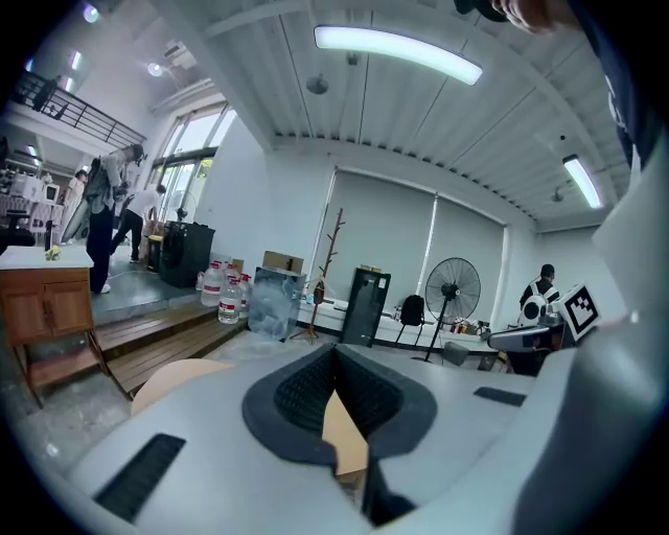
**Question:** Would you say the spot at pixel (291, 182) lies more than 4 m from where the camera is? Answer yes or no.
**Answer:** No

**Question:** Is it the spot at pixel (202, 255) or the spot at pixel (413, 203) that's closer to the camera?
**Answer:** spot at pixel (202, 255)

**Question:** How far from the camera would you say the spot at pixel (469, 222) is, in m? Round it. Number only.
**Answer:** 2.3

